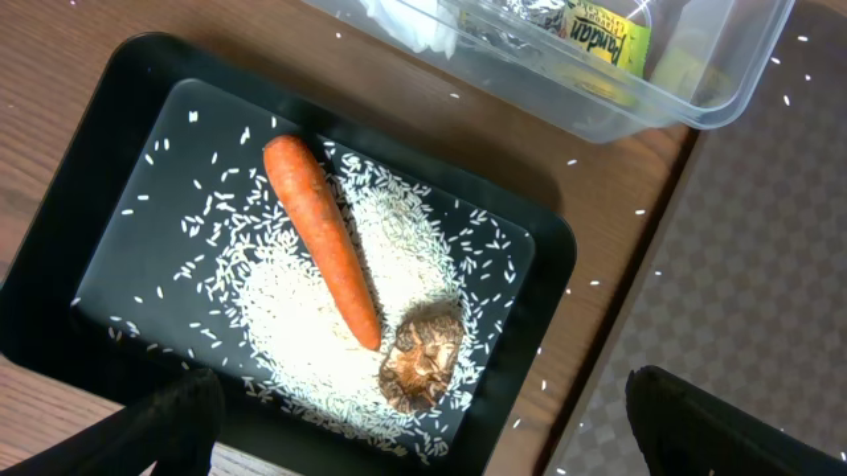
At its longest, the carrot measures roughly 0.132 meters.
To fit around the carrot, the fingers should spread 0.024 meters.
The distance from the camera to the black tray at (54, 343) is 0.241 meters.
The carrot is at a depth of 0.238 meters.
